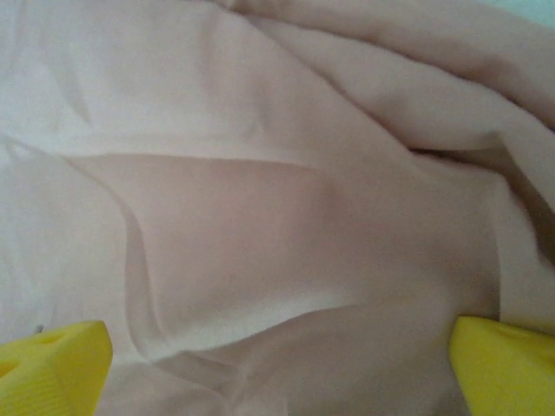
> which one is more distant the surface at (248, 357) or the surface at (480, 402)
The surface at (248, 357).
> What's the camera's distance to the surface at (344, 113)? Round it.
11 centimeters.
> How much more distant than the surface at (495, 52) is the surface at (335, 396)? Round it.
4 centimeters.
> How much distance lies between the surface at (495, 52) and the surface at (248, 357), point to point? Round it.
13 centimeters.
